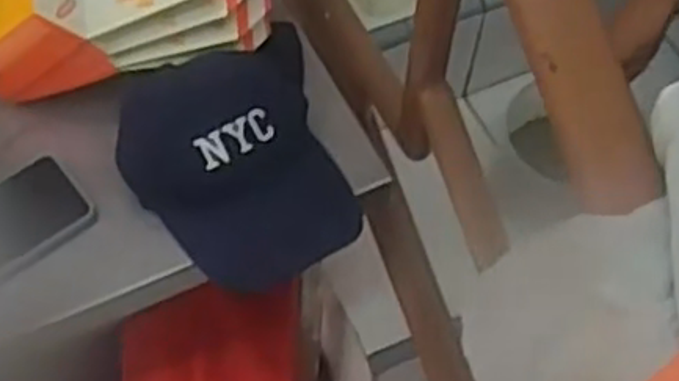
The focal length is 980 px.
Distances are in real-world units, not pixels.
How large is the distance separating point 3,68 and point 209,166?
0.20 m

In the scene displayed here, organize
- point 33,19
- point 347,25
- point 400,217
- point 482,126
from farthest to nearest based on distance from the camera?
point 482,126, point 400,217, point 347,25, point 33,19

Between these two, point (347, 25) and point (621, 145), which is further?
point (347, 25)

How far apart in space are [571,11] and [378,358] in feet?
2.18

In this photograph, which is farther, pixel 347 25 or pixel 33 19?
pixel 347 25

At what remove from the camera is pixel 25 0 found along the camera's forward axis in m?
0.76

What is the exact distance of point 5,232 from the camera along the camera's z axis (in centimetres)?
77.7

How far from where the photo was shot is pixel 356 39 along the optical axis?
916 millimetres

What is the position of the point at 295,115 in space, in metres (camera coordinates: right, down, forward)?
(-0.035, -0.060, 0.771)

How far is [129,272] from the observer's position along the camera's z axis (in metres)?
0.79

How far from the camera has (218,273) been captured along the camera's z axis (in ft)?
2.49

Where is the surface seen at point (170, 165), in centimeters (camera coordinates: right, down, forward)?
(-13.2, -1.9, 75.2)

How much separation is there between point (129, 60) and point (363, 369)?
529mm

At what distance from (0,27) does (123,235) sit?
19.7 centimetres

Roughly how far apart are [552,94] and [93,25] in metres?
0.39

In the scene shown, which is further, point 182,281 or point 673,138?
point 182,281

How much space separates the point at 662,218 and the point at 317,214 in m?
0.29

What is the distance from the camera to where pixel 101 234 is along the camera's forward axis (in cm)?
78.9

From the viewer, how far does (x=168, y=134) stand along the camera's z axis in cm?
75.2

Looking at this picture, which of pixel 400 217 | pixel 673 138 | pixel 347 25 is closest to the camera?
pixel 673 138

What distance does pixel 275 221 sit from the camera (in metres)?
0.75

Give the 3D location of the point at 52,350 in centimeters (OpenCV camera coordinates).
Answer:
(-23.7, 13.3, 79.3)

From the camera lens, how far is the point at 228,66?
76.0 cm
